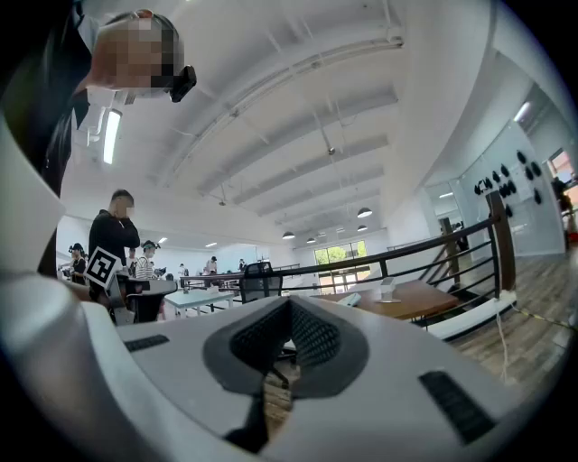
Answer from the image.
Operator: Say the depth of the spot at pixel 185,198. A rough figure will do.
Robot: 3.8m.
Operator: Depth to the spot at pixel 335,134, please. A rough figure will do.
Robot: 2.8m.
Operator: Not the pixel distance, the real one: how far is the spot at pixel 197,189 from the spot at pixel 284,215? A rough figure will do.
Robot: 3.9m.
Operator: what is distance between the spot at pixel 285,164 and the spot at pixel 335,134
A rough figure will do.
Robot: 1.6m.
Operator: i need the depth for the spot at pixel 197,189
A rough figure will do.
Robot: 3.9m.
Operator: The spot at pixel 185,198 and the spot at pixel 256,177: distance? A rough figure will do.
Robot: 2.5m.
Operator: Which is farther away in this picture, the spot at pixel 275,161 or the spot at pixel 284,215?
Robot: The spot at pixel 284,215.
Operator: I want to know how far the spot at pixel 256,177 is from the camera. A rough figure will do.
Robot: 4.1m.
